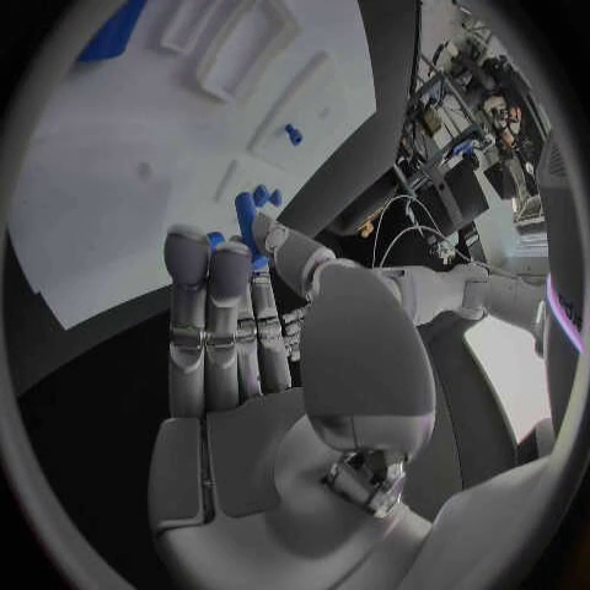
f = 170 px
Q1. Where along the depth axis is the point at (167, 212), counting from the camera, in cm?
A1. 14.0 centimetres

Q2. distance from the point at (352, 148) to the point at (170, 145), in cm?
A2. 30.4 centimetres

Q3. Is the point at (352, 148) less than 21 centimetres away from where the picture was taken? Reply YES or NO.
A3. NO

